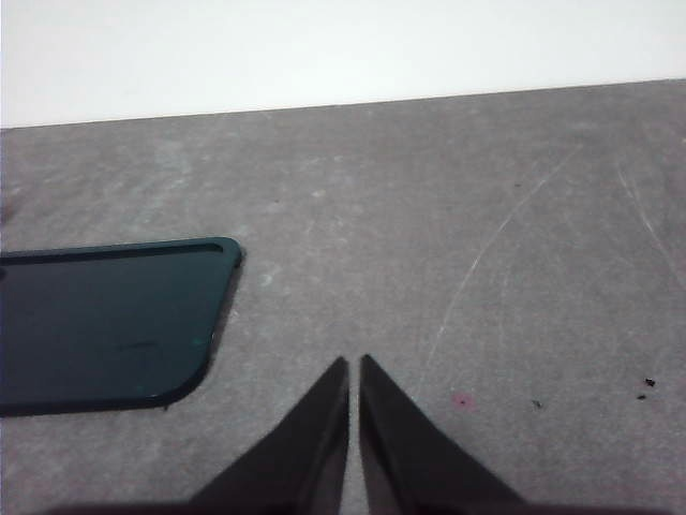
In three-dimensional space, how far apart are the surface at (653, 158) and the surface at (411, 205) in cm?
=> 24.8
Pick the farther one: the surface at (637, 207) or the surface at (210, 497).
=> surface at (637, 207)
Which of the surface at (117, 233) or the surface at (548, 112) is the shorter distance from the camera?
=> surface at (117, 233)
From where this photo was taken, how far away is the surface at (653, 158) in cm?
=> 47.0
